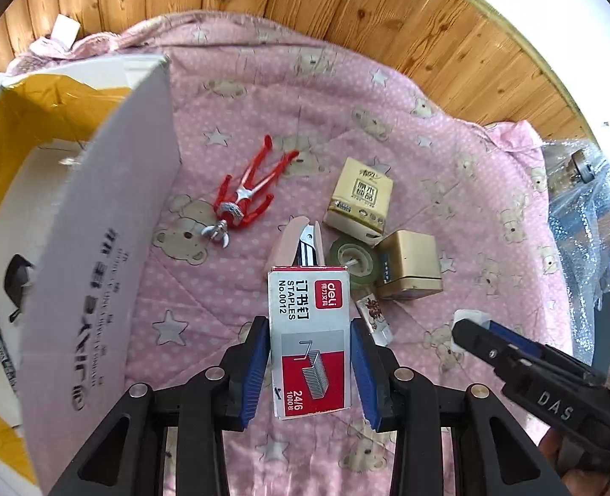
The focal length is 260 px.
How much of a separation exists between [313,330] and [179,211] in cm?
16.3

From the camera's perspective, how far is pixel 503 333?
150 millimetres

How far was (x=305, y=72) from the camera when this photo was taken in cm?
27.8

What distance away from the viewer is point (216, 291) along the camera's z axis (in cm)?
19.4

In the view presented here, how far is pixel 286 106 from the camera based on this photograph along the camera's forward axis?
0.264 m

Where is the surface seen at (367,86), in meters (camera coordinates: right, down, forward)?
(0.083, -0.217, 0.296)

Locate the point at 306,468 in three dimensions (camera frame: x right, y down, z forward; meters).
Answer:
(0.000, 0.183, 0.160)

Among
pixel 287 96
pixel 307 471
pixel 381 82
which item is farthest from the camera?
pixel 381 82

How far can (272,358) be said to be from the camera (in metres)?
0.106

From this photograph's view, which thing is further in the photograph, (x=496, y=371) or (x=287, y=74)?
(x=287, y=74)

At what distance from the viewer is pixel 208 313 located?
0.187m

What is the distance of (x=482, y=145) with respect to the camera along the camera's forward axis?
1.224 ft

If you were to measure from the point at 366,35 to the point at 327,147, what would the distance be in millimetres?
205

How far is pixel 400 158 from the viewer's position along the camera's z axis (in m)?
0.294

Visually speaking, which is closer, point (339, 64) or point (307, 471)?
point (307, 471)

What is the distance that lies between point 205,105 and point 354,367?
0.938 ft

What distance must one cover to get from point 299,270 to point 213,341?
0.367ft

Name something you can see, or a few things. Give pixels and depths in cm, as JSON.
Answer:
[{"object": "pink stapler", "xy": [298, 245], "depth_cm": 20.6}, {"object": "gold box", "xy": [411, 264], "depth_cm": 20.0}, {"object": "open cardboard box", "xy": [105, 224], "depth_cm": 11.0}, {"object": "small printed packet", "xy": [375, 315], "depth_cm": 21.4}, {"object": "tape roll", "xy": [354, 260], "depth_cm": 22.9}, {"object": "yellow tissue pack", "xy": [362, 198], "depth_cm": 22.8}]
